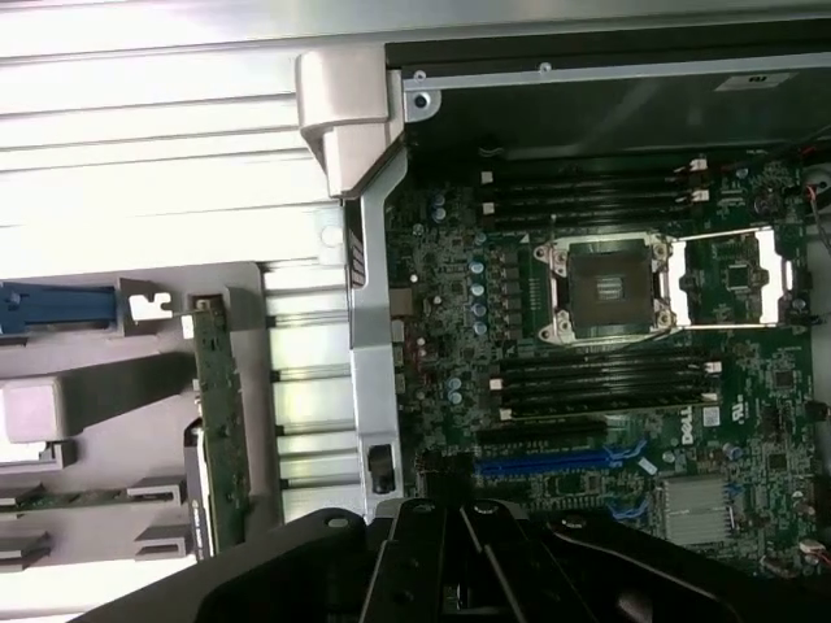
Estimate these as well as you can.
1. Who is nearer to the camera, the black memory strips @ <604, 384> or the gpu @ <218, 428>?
gpu
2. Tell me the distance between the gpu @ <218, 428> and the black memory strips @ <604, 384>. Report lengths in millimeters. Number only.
255
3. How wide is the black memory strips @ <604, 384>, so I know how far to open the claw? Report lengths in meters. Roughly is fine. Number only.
0.04
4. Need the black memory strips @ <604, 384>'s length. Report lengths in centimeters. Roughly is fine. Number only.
16
